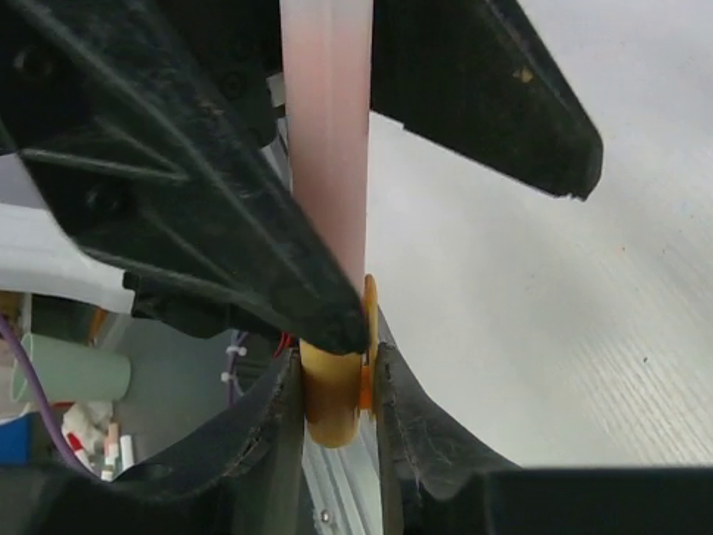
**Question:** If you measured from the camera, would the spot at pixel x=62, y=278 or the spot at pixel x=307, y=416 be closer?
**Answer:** the spot at pixel x=307, y=416

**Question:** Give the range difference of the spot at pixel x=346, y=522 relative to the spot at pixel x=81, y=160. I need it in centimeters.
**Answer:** 29.3 cm

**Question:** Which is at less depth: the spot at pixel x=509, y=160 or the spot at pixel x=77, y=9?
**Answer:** the spot at pixel x=77, y=9

